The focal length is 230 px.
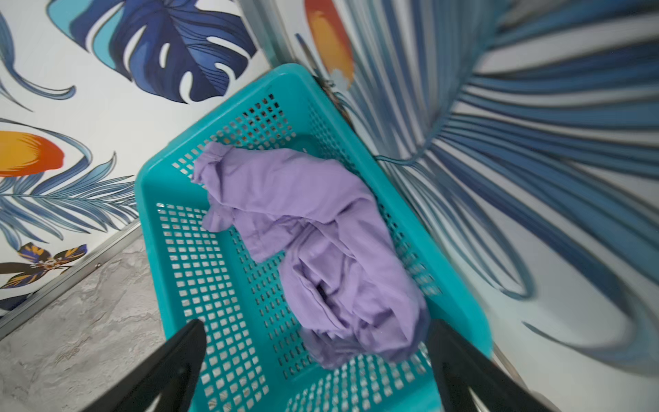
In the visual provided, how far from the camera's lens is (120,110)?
0.292 metres

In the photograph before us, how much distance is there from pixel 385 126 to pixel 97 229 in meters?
0.521

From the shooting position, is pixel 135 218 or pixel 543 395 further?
pixel 135 218

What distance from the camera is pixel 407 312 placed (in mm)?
202

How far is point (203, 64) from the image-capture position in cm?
30.3

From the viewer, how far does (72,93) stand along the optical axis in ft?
0.836

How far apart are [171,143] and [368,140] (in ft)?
0.857

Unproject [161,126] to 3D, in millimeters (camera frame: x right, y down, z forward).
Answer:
(-230, -102, 337)

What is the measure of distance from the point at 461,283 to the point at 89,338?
54.0 cm

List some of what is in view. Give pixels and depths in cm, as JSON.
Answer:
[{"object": "crumpled lavender shirt", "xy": [314, 250], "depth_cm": 25.3}, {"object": "teal basket", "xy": [200, 271], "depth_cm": 29.0}]

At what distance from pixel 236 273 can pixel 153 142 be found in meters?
0.223

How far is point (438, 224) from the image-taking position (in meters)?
0.173

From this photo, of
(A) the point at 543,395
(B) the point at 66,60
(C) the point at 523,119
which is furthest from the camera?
(B) the point at 66,60

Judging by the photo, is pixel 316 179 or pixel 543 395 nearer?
pixel 543 395

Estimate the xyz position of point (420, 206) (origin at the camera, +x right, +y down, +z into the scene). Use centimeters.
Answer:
(8.5, 0.4, 19.3)

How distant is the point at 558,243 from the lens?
0.086 m

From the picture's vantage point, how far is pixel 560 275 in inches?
3.69

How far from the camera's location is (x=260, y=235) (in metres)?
0.316
